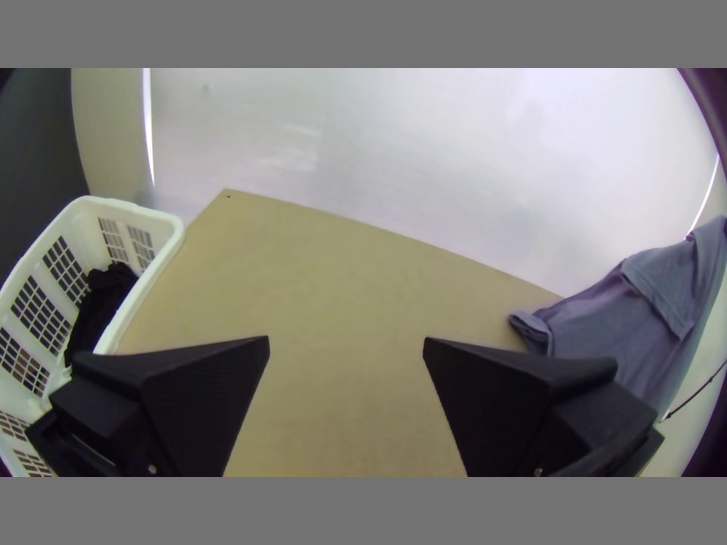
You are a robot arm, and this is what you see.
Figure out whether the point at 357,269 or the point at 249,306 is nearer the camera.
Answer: point at 249,306
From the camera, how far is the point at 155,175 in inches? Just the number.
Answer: 23.9
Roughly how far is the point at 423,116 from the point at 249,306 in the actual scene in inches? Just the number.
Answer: 17.6
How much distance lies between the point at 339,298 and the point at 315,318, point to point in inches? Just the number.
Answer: 1.8
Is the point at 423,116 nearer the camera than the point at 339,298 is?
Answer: No.
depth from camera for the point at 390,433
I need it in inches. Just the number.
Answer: 9.6
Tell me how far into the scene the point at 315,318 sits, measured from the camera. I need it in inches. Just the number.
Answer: 12.6
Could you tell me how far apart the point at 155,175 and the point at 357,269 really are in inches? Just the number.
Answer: 27.9
